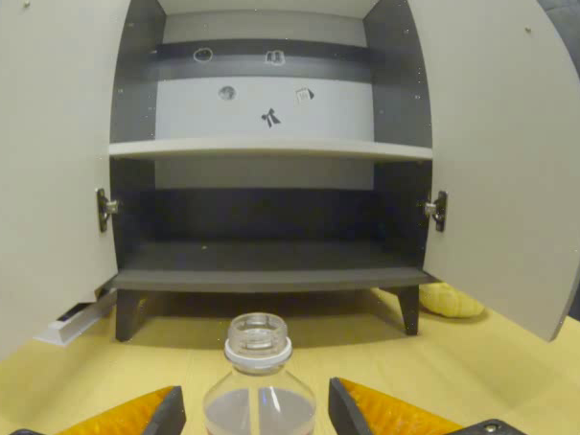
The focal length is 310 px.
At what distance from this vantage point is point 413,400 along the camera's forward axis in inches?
12.76

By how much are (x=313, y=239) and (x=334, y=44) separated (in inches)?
21.88

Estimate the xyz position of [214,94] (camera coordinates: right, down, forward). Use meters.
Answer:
(-0.166, -0.327, 0.643)

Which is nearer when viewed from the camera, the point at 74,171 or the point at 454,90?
the point at 74,171

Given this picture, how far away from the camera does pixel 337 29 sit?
653mm

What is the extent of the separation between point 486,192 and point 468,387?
31.7cm

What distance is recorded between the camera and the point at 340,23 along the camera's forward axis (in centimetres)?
65.1

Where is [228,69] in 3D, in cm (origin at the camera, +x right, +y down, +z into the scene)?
(-13.1, -40.0, 63.6)

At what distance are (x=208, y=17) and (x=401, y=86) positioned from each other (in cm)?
50.3

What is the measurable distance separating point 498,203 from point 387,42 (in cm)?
48.2

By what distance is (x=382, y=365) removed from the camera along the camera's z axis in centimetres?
41.0

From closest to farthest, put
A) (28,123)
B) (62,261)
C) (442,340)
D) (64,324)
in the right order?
(28,123) → (62,261) → (64,324) → (442,340)

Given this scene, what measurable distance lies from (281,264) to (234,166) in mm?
276

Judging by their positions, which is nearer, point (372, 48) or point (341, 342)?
point (341, 342)

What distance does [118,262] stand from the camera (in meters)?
0.43

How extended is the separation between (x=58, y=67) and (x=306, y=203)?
0.55m

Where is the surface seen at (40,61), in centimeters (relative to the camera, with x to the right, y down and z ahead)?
(-24.8, -19.5, 19.8)

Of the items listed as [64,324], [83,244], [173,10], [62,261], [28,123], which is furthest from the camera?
[173,10]

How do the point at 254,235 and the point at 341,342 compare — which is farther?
the point at 254,235

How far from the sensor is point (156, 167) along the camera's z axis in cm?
61.0

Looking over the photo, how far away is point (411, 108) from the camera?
0.51 meters

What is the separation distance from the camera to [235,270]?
0.46m

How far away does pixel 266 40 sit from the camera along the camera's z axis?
0.63m
